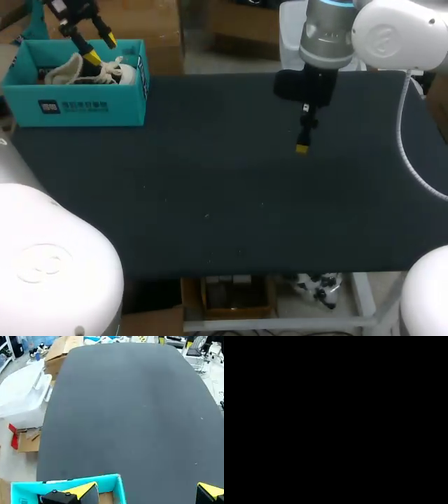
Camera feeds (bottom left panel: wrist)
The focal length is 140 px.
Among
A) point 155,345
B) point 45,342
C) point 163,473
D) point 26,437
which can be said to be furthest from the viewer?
point 45,342

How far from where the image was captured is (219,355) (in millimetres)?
2427

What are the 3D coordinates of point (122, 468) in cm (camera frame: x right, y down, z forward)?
(2.6, 12.6, 35.4)

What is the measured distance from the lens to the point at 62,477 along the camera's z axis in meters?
0.350

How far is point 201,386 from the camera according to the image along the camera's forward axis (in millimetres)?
542

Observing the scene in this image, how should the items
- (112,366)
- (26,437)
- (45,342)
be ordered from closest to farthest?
(112,366) → (26,437) → (45,342)

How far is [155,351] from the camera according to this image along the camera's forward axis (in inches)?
29.16

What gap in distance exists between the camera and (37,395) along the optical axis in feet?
2.463

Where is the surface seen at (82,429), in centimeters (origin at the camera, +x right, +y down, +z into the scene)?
(-9.1, 2.8, 43.5)

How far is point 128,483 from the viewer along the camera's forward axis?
1.075 feet

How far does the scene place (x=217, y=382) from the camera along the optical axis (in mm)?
1785

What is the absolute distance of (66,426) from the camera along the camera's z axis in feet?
1.466

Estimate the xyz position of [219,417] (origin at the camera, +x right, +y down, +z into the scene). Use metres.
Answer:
(0.410, -0.020, 0.434)

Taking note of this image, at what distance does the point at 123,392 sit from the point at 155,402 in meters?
0.124

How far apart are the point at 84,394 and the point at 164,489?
425 mm

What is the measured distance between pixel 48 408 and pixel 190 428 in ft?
1.706

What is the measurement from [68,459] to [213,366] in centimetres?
290.4

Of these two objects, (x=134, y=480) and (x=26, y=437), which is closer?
(x=134, y=480)

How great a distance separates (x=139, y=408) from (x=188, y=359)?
5.765 feet

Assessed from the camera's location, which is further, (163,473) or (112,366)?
(112,366)

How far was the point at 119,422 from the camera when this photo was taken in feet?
1.446

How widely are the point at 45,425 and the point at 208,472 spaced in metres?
0.549

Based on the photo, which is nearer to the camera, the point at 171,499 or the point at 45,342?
the point at 171,499
